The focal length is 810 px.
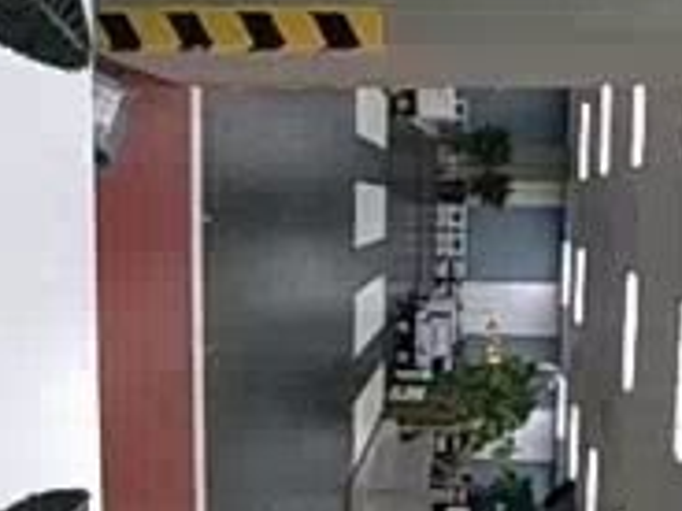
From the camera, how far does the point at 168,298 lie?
2984 millimetres

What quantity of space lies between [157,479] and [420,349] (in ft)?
22.612

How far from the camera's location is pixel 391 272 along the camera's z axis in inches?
348.40

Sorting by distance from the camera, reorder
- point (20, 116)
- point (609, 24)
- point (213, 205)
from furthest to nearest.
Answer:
point (213, 205), point (609, 24), point (20, 116)

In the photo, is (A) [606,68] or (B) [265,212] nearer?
(A) [606,68]

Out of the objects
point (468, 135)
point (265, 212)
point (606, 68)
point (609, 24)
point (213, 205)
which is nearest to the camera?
point (609, 24)

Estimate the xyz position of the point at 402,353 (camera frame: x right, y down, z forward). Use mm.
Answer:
(758, 1186, 9635)

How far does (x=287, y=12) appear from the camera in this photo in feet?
6.699

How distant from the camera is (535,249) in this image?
38.829 ft

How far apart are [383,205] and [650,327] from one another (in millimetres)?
2933

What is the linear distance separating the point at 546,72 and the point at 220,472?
2.204m

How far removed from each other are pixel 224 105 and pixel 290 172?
3.852ft

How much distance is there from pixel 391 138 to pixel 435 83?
6.121 metres

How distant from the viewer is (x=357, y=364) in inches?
268.44

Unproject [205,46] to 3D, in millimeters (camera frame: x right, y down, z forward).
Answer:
(-342, -540, 2126)

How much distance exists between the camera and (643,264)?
7977 mm

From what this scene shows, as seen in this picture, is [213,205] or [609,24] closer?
[609,24]

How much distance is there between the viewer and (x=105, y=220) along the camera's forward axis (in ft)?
8.277

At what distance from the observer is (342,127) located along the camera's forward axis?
6.107 meters

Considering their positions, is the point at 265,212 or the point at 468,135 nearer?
the point at 265,212

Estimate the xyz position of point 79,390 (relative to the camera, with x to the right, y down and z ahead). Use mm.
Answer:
(-169, 89, 538)

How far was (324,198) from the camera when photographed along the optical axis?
5.546 meters

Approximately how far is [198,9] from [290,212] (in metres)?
2.608
